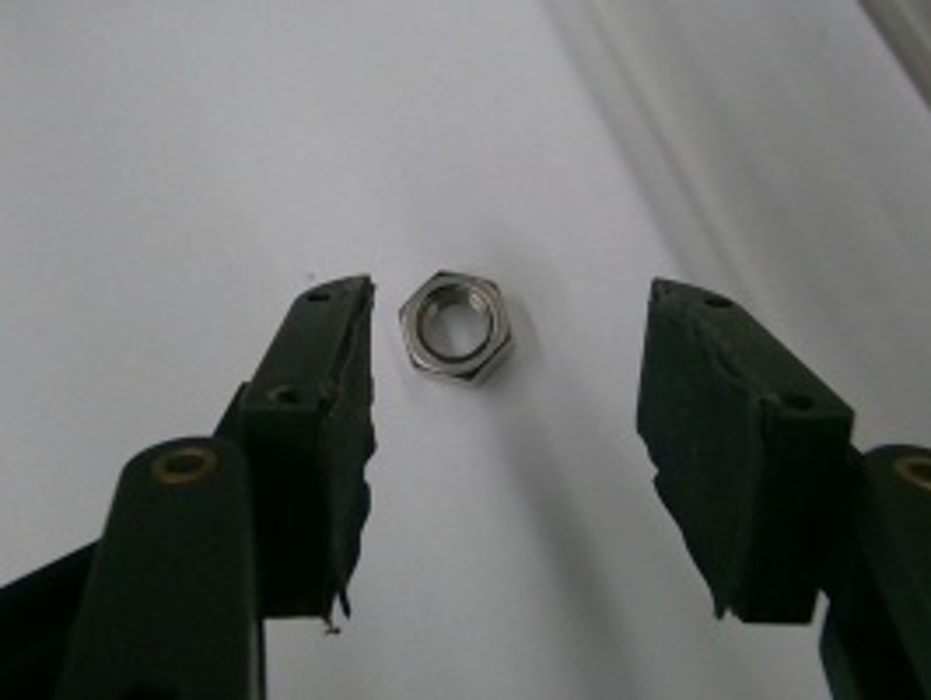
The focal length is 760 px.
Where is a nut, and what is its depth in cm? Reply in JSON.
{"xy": [453, 288], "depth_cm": 16.0}
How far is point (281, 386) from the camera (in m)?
0.076
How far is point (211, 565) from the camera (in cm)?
5.7
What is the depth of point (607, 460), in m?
0.154
